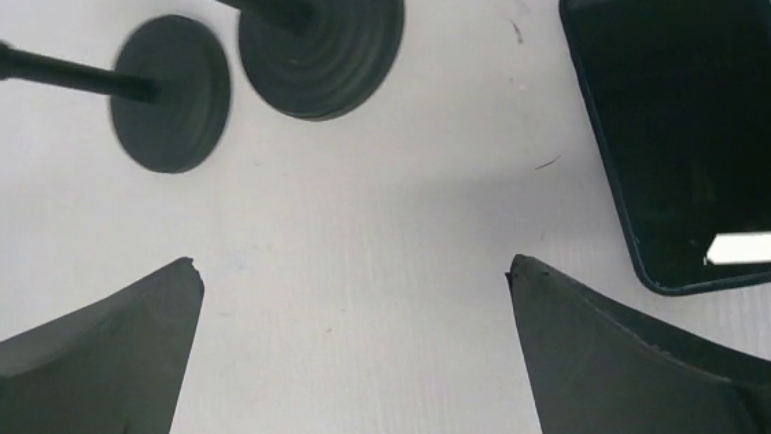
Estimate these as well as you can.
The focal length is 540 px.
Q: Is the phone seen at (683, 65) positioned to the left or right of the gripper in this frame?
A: right
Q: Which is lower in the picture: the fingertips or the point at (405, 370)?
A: the point at (405, 370)
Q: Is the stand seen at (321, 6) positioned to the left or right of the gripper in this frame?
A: left
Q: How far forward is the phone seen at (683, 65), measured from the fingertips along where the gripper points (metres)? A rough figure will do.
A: around 0.11 m
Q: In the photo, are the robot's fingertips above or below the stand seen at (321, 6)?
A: below
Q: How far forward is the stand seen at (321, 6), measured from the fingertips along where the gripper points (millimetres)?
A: around 199 mm
